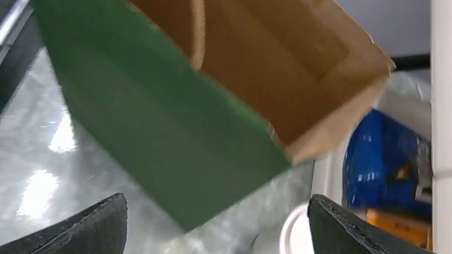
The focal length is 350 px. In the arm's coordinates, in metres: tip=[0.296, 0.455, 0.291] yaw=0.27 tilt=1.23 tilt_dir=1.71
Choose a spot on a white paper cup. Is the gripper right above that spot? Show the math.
White paper cup: pixel (282, 250)
Going straight down, the gripper lands at: (148, 250)
Gap right in the image: about 0.114 m
Gap up in the image: about -0.006 m
Image right, in the arm's axes = (cos(yaw), sin(yaw)) = (cos(0.27), sin(0.27)) = (0.964, 0.267)
Image up, in the arm's axes = (-sin(yaw), cos(yaw)) = (-0.267, 0.964)
Move = gap right * image right + gap up * image up = 0.114 * (0.964, 0.267) + (-0.006) * (-0.267, 0.964) = (0.111, 0.025) m
Target = tip + move = (0.296, 0.455) + (0.111, 0.025) = (0.407, 0.480) m
Length of the move = sqrt(0.111^2 + 0.025^2) = 0.114 m
Lined up (within 0.02 m)? 0.114 >= 0.02, so no
